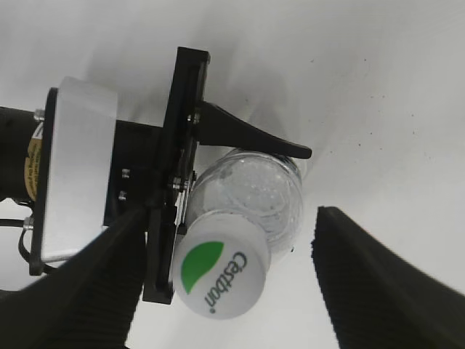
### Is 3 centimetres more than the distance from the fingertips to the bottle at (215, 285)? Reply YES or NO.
YES

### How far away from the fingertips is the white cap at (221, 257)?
Something like 9 millimetres.

